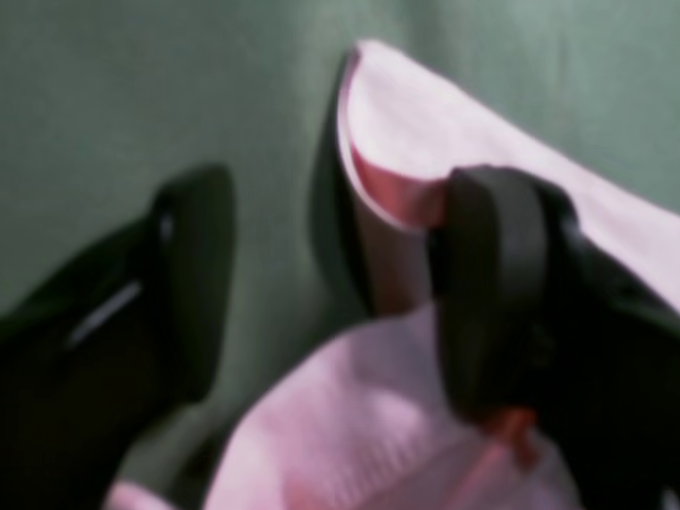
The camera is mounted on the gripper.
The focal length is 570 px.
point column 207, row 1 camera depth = 12.4 cm
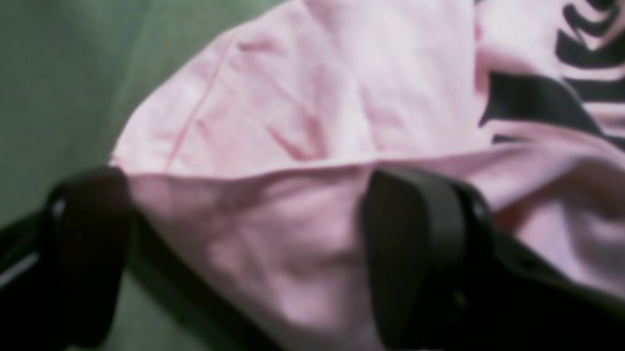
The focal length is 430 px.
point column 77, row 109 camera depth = 15.1 cm
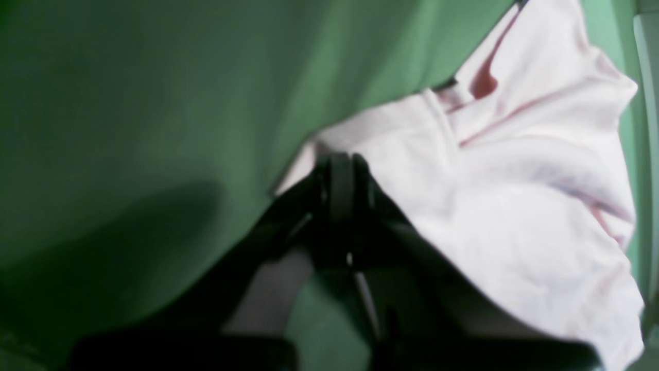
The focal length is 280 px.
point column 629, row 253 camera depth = 41.0 cm
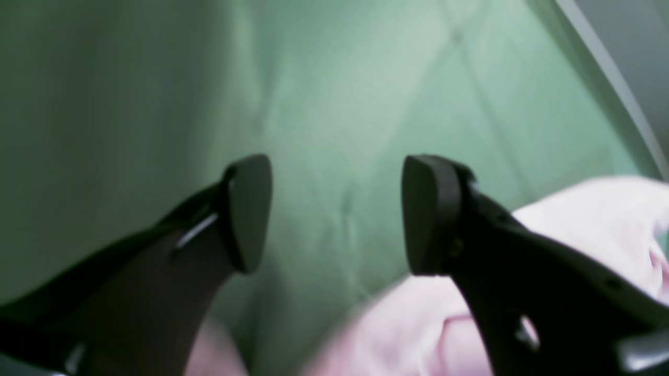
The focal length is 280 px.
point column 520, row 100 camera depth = 32.3 cm
